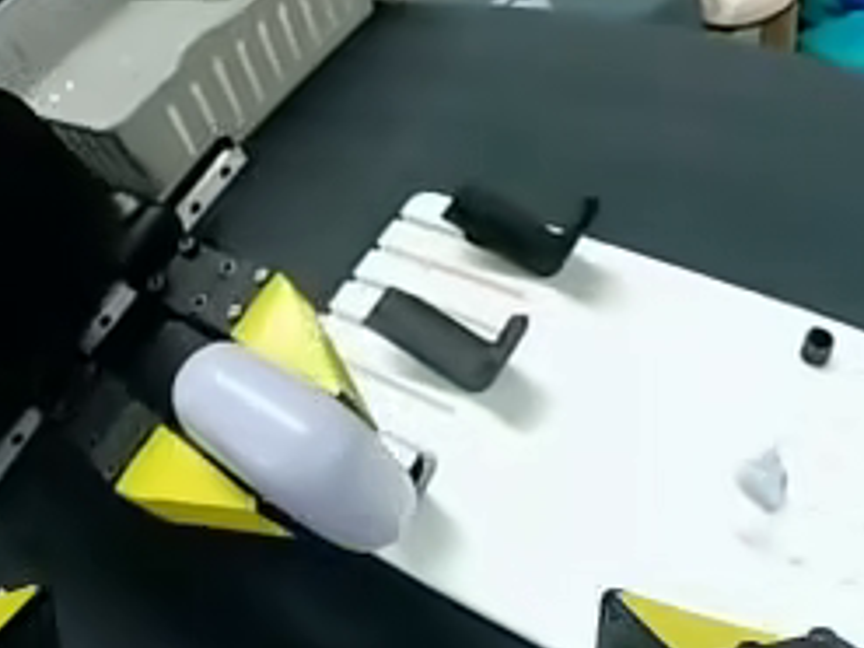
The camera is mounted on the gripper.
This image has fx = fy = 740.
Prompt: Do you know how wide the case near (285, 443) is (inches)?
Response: 0.9 in

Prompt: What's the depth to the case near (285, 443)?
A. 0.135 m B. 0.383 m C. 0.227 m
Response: A

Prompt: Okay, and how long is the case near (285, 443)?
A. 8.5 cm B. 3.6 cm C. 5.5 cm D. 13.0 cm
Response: C

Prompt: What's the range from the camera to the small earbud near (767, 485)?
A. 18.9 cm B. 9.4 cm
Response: A

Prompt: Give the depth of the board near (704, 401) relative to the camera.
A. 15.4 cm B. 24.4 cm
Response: B

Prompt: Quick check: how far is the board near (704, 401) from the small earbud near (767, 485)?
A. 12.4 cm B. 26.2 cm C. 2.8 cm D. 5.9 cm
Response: D

